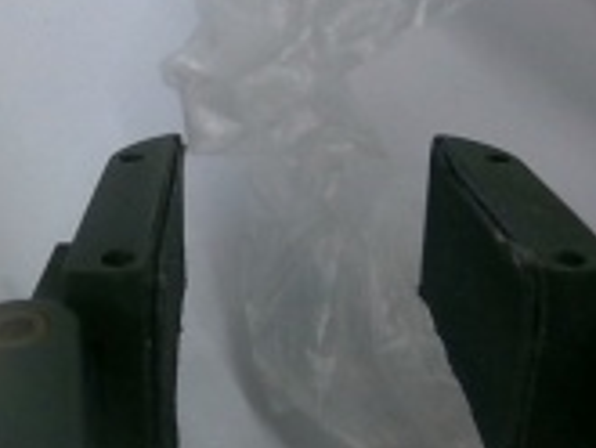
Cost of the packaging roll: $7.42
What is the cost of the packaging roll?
The packaging roll costs $7.42.

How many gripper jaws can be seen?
There are two gripper jaws in view.

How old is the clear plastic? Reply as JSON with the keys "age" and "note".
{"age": null, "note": "The photo can't show how old the plastic is."}

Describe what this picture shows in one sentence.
A crumpled piece of clear plastic lies on a pale surface, seen between the two dark jaws of a gripper.

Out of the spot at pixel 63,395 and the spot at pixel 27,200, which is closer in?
the spot at pixel 63,395

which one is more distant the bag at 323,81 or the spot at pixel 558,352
the bag at 323,81

